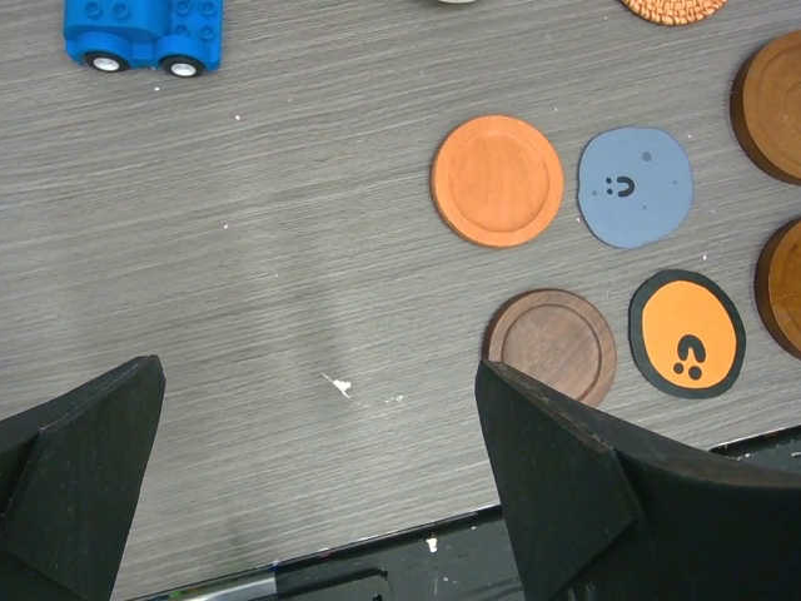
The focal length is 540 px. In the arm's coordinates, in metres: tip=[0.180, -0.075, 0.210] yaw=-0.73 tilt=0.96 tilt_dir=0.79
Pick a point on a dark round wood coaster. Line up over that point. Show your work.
Dark round wood coaster: at (551, 338)
Spot straight below the gripper: (300, 357)
Error right in the image ~ 0.166 m
Error up in the image ~ 0.013 m
Image right, in the arm's axes = (cos(yaw), sin(yaw)) = (cos(-0.73), sin(-0.73)) = (0.745, -0.667)
Image up, in the arm's axes = (-sin(yaw), cos(yaw)) = (0.667, 0.745)
Move = error right * image right + error up * image up = 0.166 * (0.745, -0.667) + 0.013 * (0.667, 0.745) = (0.132, -0.101) m
Target = tip + move = (0.180, -0.075) + (0.132, -0.101) = (0.312, -0.176) m
Length of the move = sqrt(0.132**2 + (-0.101)**2) = 0.166 m
Lined up before moving (within 0.02 m)? 0.166 >= 0.02, so no
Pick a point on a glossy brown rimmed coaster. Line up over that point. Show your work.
Glossy brown rimmed coaster: at (794, 103)
Spot straight below the gripper: (300, 357)
Error right in the image ~ 0.348 m
Error up in the image ~ 0.179 m
Image right, in the arm's axes = (cos(yaw), sin(yaw)) = (cos(-0.73), sin(-0.73)) = (0.745, -0.667)
Image up, in the arm's axes = (-sin(yaw), cos(yaw)) = (0.667, 0.745)
Move = error right * image right + error up * image up = 0.348 * (0.745, -0.667) + 0.179 * (0.667, 0.745) = (0.379, -0.099) m
Target = tip + move = (0.180, -0.075) + (0.379, -0.099) = (0.559, -0.174) m
Length of the move = sqrt(0.379**2 + (-0.099)**2) = 0.392 m
Lined up before moving (within 0.02 m)? 0.392 >= 0.02, so no
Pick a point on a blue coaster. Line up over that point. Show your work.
Blue coaster: at (635, 174)
Spot straight below the gripper: (300, 357)
Error right in the image ~ 0.232 m
Error up in the image ~ 0.127 m
Image right, in the arm's axes = (cos(yaw), sin(yaw)) = (cos(-0.73), sin(-0.73)) = (0.745, -0.667)
Image up, in the arm's axes = (-sin(yaw), cos(yaw)) = (0.667, 0.745)
Move = error right * image right + error up * image up = 0.232 * (0.745, -0.667) + 0.127 * (0.667, 0.745) = (0.258, -0.060) m
Target = tip + move = (0.180, -0.075) + (0.258, -0.060) = (0.438, -0.135) m
Length of the move = sqrt(0.258**2 + (-0.060)**2) = 0.265 m
Lined up before moving (within 0.02 m)? 0.265 >= 0.02, so no
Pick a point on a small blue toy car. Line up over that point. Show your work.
Small blue toy car: at (160, 34)
Spot straight below the gripper: (300, 357)
Error right in the image ~ -0.086 m
Error up in the image ~ 0.197 m
Image right, in the arm's axes = (cos(yaw), sin(yaw)) = (cos(-0.73), sin(-0.73)) = (0.745, -0.667)
Image up, in the arm's axes = (-sin(yaw), cos(yaw)) = (0.667, 0.745)
Move = error right * image right + error up * image up = -0.086 * (0.745, -0.667) + 0.197 * (0.667, 0.745) = (0.067, 0.204) m
Target = tip + move = (0.180, -0.075) + (0.067, 0.204) = (0.247, 0.129) m
Length of the move = sqrt(0.067**2 + 0.204**2) = 0.215 m
Lined up before moving (within 0.02 m)? 0.215 >= 0.02, so no
